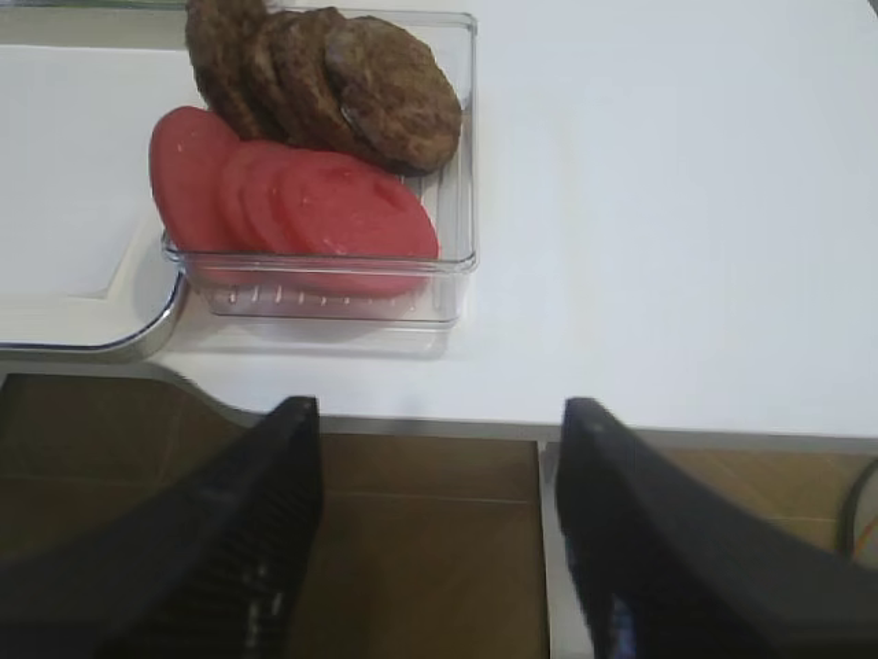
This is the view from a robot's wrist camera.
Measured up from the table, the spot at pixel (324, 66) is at 2.4 inches.
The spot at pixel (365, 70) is 2.4 inches above the table.
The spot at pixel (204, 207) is 2.0 inches above the table.
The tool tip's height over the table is 6.0 inches.
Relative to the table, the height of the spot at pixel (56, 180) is 0.0 inches.
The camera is 10.5 inches above the table.
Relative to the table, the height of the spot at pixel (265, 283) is 1.2 inches.
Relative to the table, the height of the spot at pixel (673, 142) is 0.0 inches.
